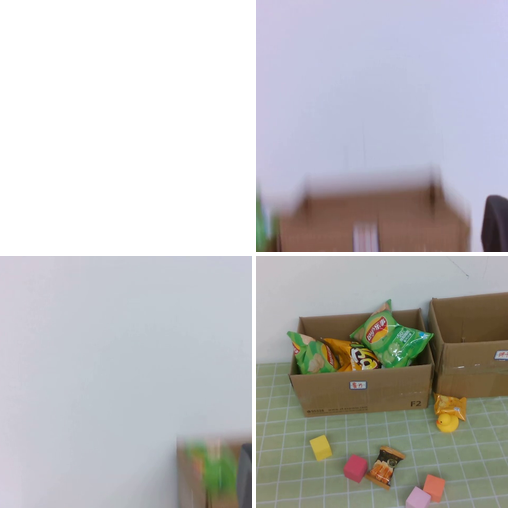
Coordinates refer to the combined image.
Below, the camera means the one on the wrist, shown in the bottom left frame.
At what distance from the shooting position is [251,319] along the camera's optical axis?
2.025 feet

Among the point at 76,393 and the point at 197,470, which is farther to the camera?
the point at 76,393

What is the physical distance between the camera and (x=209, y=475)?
0.465m

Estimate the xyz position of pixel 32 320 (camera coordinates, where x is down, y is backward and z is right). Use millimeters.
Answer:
(-116, -608, -175)

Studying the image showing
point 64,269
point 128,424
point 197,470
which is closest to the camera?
point 197,470

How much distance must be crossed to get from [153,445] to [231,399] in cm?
18.6

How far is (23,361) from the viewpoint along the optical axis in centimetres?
61.9

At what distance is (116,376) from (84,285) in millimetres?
183

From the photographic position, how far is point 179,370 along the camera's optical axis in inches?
24.74

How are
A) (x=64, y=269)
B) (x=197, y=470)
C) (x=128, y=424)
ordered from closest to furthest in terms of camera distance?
(x=197, y=470), (x=64, y=269), (x=128, y=424)

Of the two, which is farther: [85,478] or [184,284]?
[85,478]

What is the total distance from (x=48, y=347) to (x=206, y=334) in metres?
0.305

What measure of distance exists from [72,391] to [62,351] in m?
0.080

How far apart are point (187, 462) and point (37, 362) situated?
0.336 meters

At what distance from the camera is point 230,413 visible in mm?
643

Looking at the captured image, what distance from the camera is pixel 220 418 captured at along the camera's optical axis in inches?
25.34

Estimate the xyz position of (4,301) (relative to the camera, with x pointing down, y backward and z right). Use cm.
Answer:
(-14.8, -60.3, -22.6)

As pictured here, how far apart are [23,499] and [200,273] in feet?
1.855

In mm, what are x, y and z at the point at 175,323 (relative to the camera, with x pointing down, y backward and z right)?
(-114, -615, 95)

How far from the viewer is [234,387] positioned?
63.7 cm

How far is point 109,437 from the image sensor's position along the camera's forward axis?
0.642 m

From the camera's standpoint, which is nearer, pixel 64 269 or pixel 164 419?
pixel 64 269

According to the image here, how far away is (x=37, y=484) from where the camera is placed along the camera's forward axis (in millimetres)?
649
